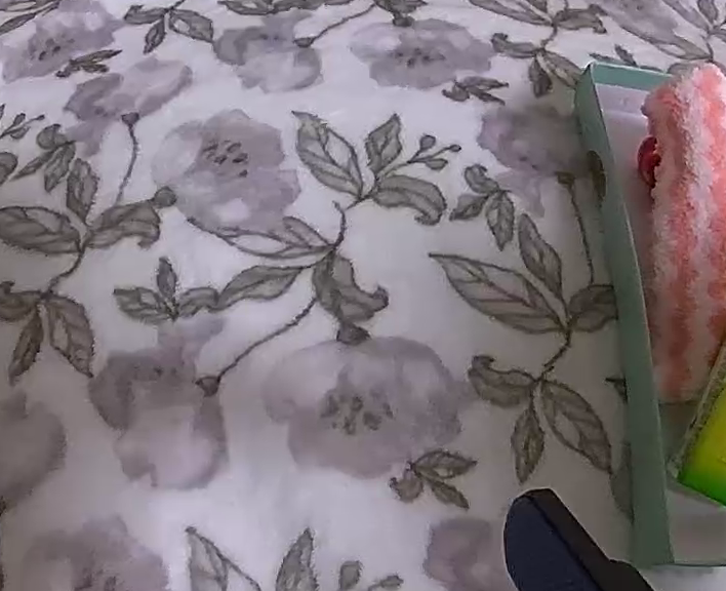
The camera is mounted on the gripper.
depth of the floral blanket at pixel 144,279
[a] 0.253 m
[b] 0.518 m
a

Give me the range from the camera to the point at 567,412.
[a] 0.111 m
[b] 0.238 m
b

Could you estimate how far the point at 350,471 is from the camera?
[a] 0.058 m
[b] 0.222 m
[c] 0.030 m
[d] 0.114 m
b

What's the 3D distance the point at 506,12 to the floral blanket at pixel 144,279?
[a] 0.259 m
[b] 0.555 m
a

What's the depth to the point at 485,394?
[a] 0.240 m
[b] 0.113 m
a

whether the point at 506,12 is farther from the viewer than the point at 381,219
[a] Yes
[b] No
a

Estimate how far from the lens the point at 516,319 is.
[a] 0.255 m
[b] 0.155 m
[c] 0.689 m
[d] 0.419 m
a

